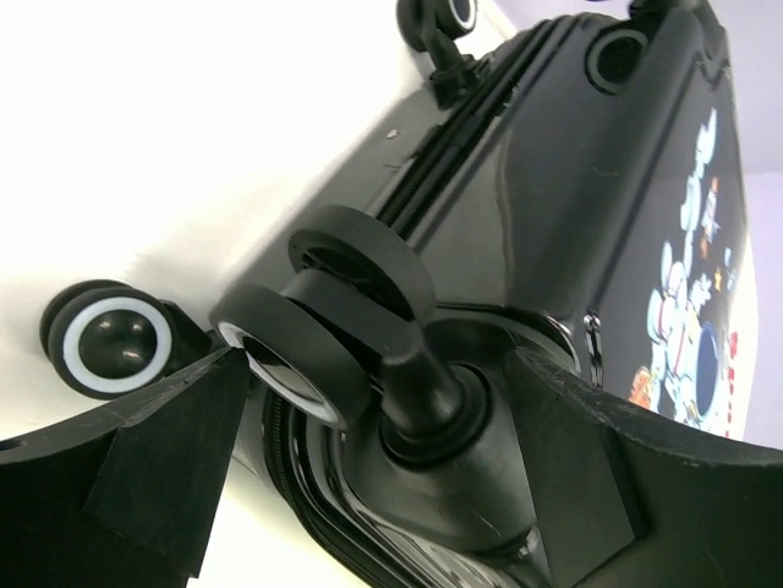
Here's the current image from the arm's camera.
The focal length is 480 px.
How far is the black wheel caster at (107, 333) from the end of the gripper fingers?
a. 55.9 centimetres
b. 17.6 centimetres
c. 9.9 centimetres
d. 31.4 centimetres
b.

